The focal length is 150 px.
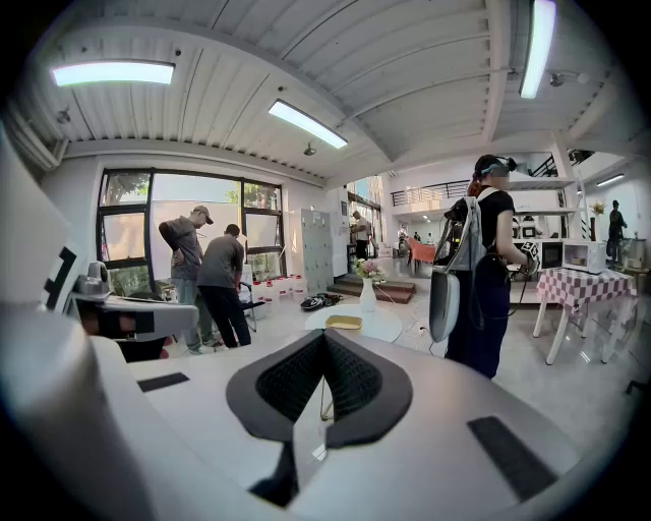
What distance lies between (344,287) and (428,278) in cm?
175.2

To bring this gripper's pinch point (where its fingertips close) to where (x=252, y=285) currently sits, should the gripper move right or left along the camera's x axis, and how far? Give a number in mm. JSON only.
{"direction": "left", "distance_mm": 1205}

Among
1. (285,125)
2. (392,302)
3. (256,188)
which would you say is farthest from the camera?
(256,188)

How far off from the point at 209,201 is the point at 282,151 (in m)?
1.619

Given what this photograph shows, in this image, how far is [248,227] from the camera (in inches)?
111.09

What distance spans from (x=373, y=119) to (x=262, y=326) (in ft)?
10.899

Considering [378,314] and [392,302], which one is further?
[392,302]

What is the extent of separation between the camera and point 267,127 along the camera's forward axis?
68.76 inches

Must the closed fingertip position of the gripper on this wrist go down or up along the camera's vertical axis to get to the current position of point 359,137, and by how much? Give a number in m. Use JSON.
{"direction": "up", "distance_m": 2.056}

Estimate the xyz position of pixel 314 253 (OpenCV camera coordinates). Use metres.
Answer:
(-0.261, -0.054, 3.153)

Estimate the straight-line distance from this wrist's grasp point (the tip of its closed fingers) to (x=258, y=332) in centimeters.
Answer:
209.6

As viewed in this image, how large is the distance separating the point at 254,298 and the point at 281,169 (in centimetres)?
257.9

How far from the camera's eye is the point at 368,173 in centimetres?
307.8

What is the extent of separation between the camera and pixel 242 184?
2.634m

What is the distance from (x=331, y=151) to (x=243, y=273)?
2.673 m

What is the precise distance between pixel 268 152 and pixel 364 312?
3.009 meters

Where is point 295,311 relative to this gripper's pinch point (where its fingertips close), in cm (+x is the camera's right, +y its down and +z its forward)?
(-51.0, 84.6, 225.9)

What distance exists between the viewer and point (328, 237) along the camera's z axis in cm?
346.5

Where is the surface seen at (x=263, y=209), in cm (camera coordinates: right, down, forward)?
(-134.6, -100.6, 302.9)

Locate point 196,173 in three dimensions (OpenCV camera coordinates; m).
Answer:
(-2.308, -1.468, 2.011)

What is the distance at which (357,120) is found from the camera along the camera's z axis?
66.78 inches

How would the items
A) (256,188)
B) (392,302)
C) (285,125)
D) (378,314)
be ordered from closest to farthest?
1. (378,314)
2. (285,125)
3. (392,302)
4. (256,188)

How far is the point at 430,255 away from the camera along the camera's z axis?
312.8 centimetres

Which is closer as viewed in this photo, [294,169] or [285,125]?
[285,125]

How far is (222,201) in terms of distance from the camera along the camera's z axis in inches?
96.11

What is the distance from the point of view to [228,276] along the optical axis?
3.888ft

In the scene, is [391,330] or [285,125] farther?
[285,125]
